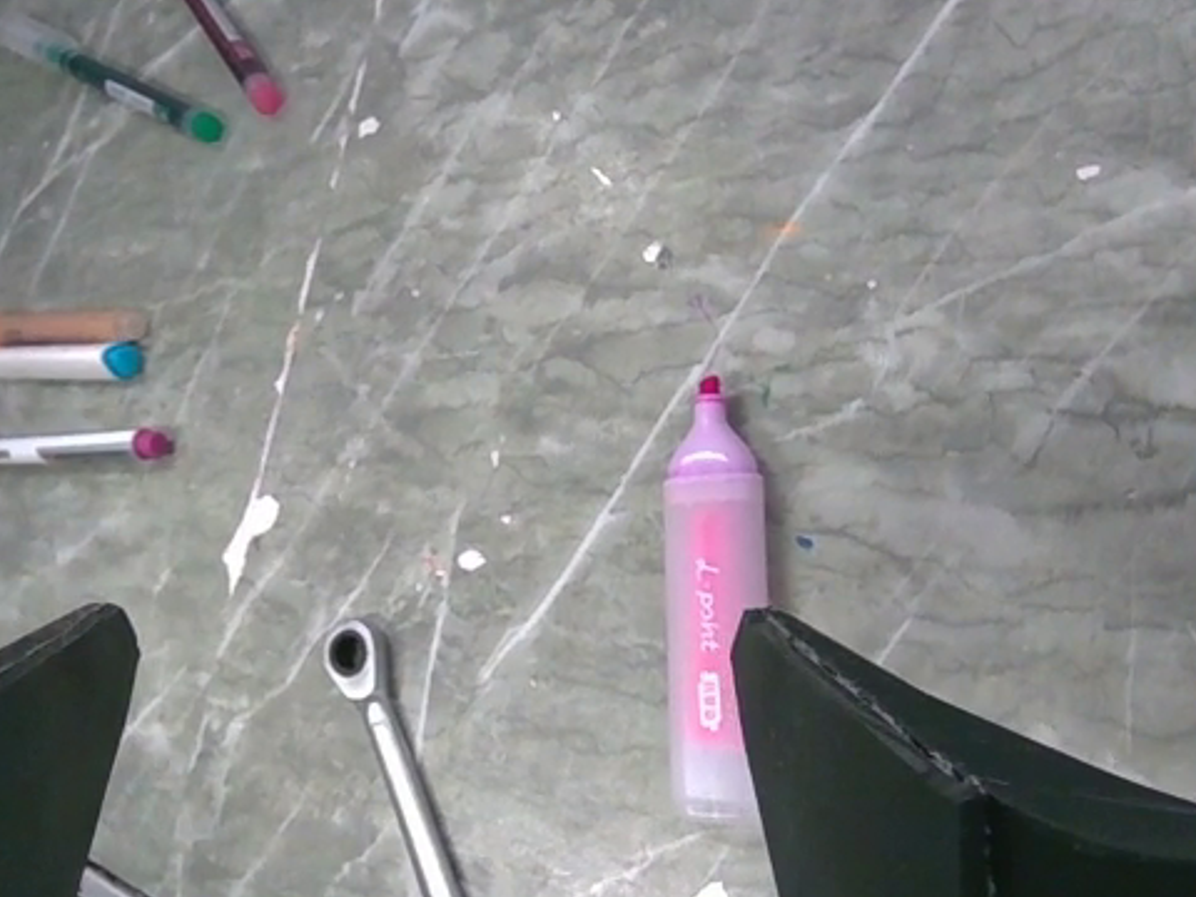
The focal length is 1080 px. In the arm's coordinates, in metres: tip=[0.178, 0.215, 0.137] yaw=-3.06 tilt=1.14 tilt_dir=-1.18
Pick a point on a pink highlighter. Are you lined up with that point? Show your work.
Pink highlighter: pixel (716, 482)
Where the gripper would land, going straight down: (753, 653)
Error right in the image ≈ -0.003 m
Error up in the image ≈ 0.038 m
Image right, in the arm's axes = (cos(yaw), sin(yaw)) = (cos(-3.06), sin(-3.06)) = (-0.997, -0.082)
Image up, in the arm's axes = (-sin(yaw), cos(yaw)) = (0.082, -0.997)
Move = error right * image right + error up * image up = -0.003 * (-0.997, -0.082) + 0.038 * (0.082, -0.997) = (0.006, -0.038) m
Goal = tip + move = (0.178, 0.215) + (0.006, -0.038) = (0.184, 0.177) m
Distance to move = sqrt(0.006^2 + (-0.038)^2) = 0.038 m
Lined up (within 0.02 m)? 0.038 >= 0.02, so no
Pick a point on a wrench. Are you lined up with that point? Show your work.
Wrench: pixel (357, 644)
Where the gripper would land, going straight down: (753, 653)
Error right in the image ≈ -0.116 m
Error up in the image ≈ 0.003 m
Image right, in the arm's axes = (cos(yaw), sin(yaw)) = (cos(-3.06), sin(-3.06)) = (-0.997, -0.082)
Image up, in the arm's axes = (-sin(yaw), cos(yaw)) = (0.082, -0.997)
Move = error right * image right + error up * image up = -0.116 * (-0.997, -0.082) + 0.003 * (0.082, -0.997) = (0.116, 0.007) m
Goal = tip + move = (0.178, 0.215) + (0.116, 0.007) = (0.294, 0.222) m
Distance to move = sqrt(0.116^2 + 0.007^2) = 0.116 m
Lined up (within 0.02 m)? 0.116 >= 0.02, so no
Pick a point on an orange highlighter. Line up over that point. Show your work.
Orange highlighter: pixel (78, 325)
Where the gripper would land, going straight down: (753, 653)
Error right in the image ≈ -0.237 m
Error up in the image ≈ 0.119 m
Image right, in the arm's axes = (cos(yaw), sin(yaw)) = (cos(-3.06), sin(-3.06)) = (-0.997, -0.082)
Image up, in the arm's axes = (-sin(yaw), cos(yaw)) = (0.082, -0.997)
Move = error right * image right + error up * image up = -0.237 * (-0.997, -0.082) + 0.119 * (0.082, -0.997) = (0.246, -0.099) m
Goal = tip + move = (0.178, 0.215) + (0.246, -0.099) = (0.424, 0.116) m
Distance to move = sqrt(0.246^2 + (-0.099)^2) = 0.265 m
Already lined up (within 0.02 m)? 0.265 >= 0.02, so no
